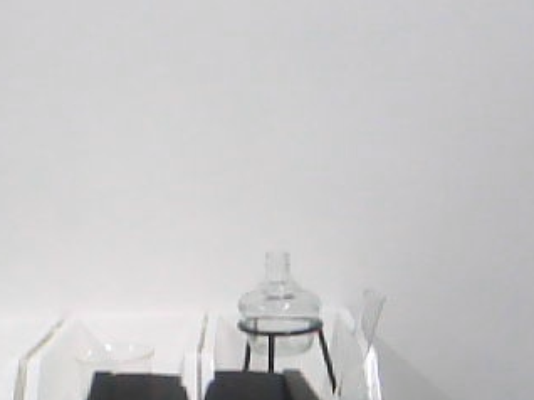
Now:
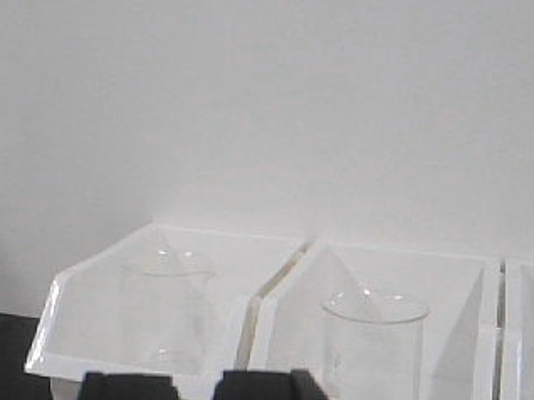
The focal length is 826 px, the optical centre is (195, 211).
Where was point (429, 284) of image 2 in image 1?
[157, 338]
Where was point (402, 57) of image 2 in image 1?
[116, 169]
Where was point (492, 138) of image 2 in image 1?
[188, 222]
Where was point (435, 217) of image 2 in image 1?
[156, 286]
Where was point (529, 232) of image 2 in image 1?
[222, 288]
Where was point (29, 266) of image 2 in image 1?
out of view
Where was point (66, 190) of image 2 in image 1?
out of view
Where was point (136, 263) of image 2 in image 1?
out of view
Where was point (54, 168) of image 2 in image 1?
out of view
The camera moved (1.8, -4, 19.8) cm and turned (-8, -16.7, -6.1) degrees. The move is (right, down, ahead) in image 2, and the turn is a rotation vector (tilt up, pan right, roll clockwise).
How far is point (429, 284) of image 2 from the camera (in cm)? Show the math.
In image 1: (157, 338)
Lens distortion: small
With the camera's turn undone = (157, 338) rotated by (8, 16.7, 6.1) degrees = (393, 231)
Shift in y = 231 - 284 = -53 px
Pixels from centre = 231 - 211 = 20 px
Depth = (focal length × move down - pixels from centre × move ahead) / shift = (826 × (-4) - 20 × 19.8) / (-53) = (-3304 - 396) / (-53) = -3700 / (-53) = 69.8 cm
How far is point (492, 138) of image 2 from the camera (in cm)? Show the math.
In image 1: (188, 222)
Lens distortion: small
With the camera's turn undone = (188, 222) rotated by (8, 16.7, 6.1) degrees = (441, 116)
Shift in x = 441 - 492 = -51 px
Pixels from centre = 441 - 195 = 246 px
Depth = (focal length × move right - pixels from centre × move ahead) / shift = (826 × 1.8 - 246 × 19.8) / (-51) = (1486.8 - 4870.8) / (-51) = -3384 / (-51) = 66.4 cm
